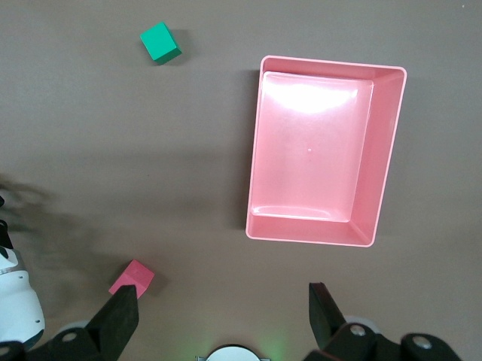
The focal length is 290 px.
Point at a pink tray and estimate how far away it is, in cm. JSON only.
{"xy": [327, 116], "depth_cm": 58.5}
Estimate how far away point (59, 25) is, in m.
0.546
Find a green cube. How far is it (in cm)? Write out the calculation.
Position in the image: (161, 45)
Edges: (147, 51), (172, 37)
Size in pixels = √((172 - 147)² + (51 - 37)²) = 29 px
True size ≈ 5.1 cm
Depth = focal length · true size / size in pixels = 290 · 5.1 / 29 = 51.0 cm
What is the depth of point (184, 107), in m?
0.583
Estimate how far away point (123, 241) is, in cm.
65.5
